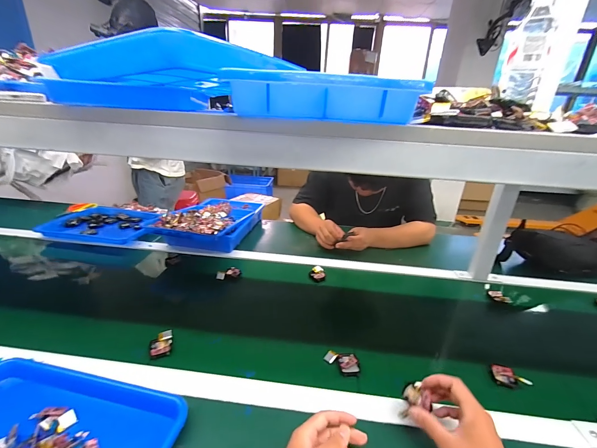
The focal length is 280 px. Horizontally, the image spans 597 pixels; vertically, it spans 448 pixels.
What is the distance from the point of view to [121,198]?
2254 millimetres

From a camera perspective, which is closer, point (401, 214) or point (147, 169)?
point (401, 214)

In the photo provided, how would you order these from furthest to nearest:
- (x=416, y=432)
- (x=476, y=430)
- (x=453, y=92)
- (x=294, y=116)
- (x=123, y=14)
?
(x=123, y=14)
(x=453, y=92)
(x=416, y=432)
(x=476, y=430)
(x=294, y=116)

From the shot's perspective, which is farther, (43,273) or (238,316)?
(43,273)

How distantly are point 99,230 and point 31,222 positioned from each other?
2.392ft

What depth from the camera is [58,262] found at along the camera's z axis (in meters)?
1.17

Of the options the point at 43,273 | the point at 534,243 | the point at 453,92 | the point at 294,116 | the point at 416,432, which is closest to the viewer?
the point at 294,116

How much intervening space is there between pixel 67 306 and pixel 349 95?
1.62 m

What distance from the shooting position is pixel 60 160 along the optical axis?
104.6 cm

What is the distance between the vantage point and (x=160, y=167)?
131.1cm

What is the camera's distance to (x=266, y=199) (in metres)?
2.64

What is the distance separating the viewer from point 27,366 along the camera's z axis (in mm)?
427

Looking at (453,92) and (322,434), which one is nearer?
(322,434)

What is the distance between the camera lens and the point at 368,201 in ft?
3.32

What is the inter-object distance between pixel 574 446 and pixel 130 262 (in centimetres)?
109.7

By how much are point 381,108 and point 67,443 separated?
54.9 cm

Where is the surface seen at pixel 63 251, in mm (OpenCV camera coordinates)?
(-754, 89, 893)

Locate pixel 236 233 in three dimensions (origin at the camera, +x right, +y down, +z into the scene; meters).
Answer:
(-0.193, 0.030, 0.862)

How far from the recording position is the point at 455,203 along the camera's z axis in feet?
8.25

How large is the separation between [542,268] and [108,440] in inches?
44.54

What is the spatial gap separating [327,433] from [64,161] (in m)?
1.27

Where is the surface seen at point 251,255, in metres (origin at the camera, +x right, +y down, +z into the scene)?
(-0.148, 0.099, 0.872)

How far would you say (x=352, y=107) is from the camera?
0.30m
